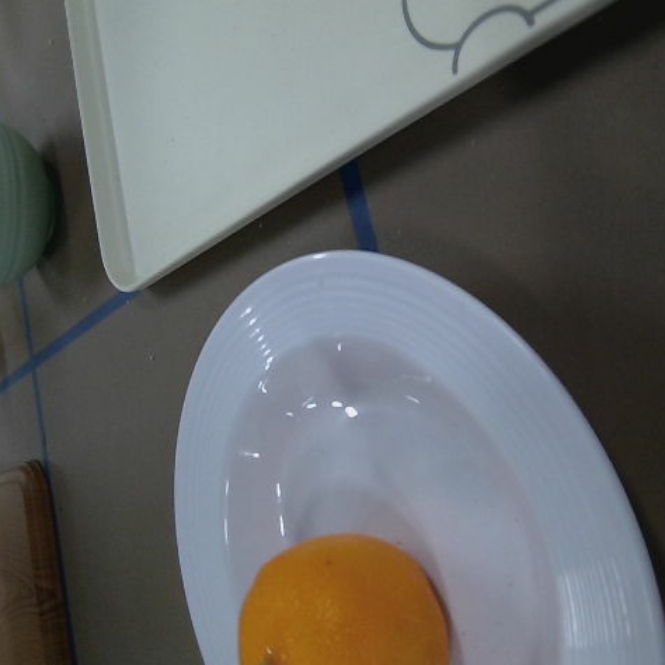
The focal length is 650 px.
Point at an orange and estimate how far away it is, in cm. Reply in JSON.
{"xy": [343, 598], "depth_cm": 20.4}
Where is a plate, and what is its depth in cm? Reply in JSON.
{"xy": [361, 399], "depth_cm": 24.7}
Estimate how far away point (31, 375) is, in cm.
54.4
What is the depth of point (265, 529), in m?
0.278
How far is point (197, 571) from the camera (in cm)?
29.0
